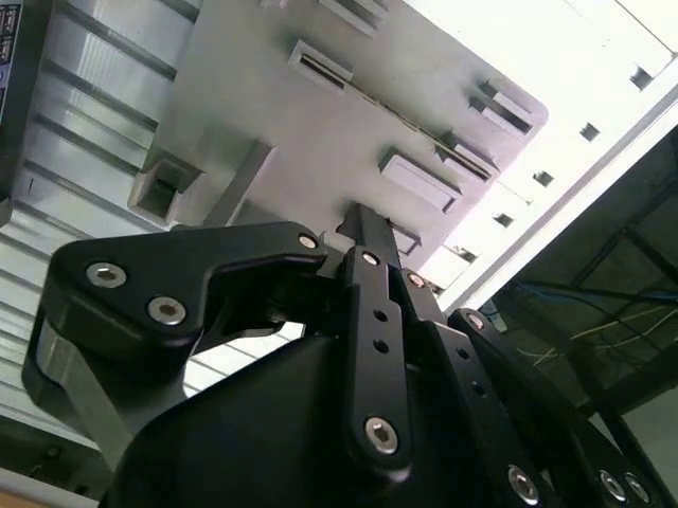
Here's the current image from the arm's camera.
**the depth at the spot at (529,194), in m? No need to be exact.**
I'd estimate 0.30 m.

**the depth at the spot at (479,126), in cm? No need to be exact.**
I'd say 27 cm.

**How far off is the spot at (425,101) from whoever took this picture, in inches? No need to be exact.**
It's about 10 in away.

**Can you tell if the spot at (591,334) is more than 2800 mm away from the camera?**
No

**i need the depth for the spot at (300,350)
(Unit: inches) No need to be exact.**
I'd say 3 in.

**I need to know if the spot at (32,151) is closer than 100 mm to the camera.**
No

